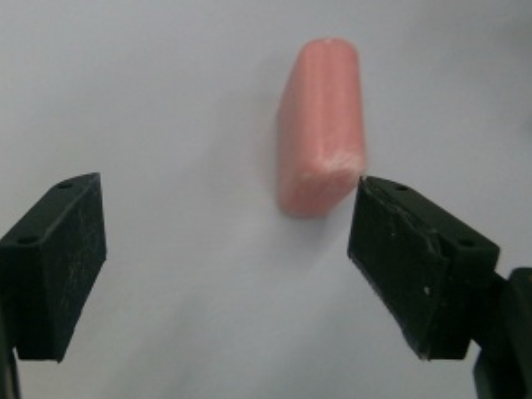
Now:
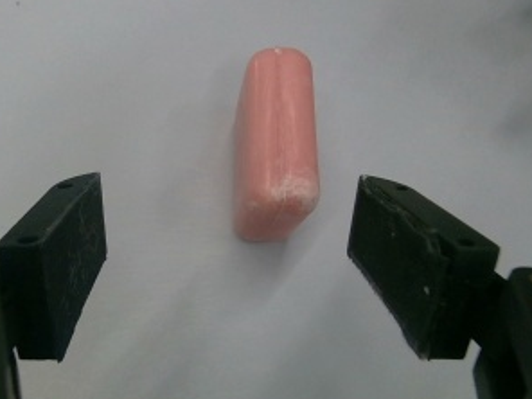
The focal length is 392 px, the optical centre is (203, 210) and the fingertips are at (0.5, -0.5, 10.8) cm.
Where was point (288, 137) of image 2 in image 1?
[338, 117]
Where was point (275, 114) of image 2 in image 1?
[326, 96]
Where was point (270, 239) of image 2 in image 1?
[312, 215]
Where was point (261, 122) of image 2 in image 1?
[314, 103]
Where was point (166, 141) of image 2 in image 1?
[214, 125]
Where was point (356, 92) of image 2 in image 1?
[393, 85]
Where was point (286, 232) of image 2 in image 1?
[328, 208]
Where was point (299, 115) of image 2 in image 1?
[348, 98]
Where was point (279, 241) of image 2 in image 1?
[320, 218]
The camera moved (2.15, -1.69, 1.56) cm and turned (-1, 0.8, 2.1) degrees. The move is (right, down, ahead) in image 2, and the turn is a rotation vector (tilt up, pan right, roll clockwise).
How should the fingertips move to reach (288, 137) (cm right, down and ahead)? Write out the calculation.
In image 1: (338, 117)
Lens distortion: small
Corrected for the turn = (338, 117) rotated by (1, -0.8, -2.1) degrees = (329, 105)
Parallax in x = 329 - 288 = 41 px
Pixels from centre = 329 - 203 = 126 px
Depth = (focal length * move right - pixels from centre * move ahead) / parallax = (392 * 2.15 - 126 * 1.56) / 41 = (842.8 - 196.56) / 41 = 646.24 / 41 = 15.8 cm
Right of the camera = (x - centre x) * depth / focal length = (288 - 203) * 15.8 / 392 = 3.4 cm
Down from the camera = (y - centre y) * depth / focal length = (137 - 210) * 15.8 / 392 = -2.9 cm
Offset = (right, down, depth) - fingertips = (3.4, -2.9, 15.8) - (0.5, -0.5, 10.8) = (2.9, -2.4, 5.0) cm
Would the fingertips close on that exact spot? no
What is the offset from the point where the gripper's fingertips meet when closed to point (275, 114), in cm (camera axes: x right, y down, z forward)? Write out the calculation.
In image 1: (326, 96)
Lens distortion: small
Corrected for the turn = (326, 96) rotated by (1, -0.8, -2.1) degrees = (316, 85)
Parallax in x = 316 - 275 = 41 px
Pixels from centre = 316 - 203 = 113 px
Depth = (focal length * move right - pixels from centre * move ahead) / parallax = (392 * 2.15 - 113 * 1.56) / 41 = (842.8 - 176.28) / 41 = 666.52 / 41 = 16.3 cm
Right of the camera = (x - centre x) * depth / focal length = (275 - 203) * 16.3 / 392 = 3.0 cm
Down from the camera = (y - centre y) * depth / focal length = (114 - 210) * 16.3 / 392 = -4.0 cm
Offset = (right, down, depth) - fingertips = (3.0, -4.0, 16.3) - (0.5, -0.5, 10.8) = (2.5, -3.5, 5.5) cm
Would the fingertips close on that exact spot? no
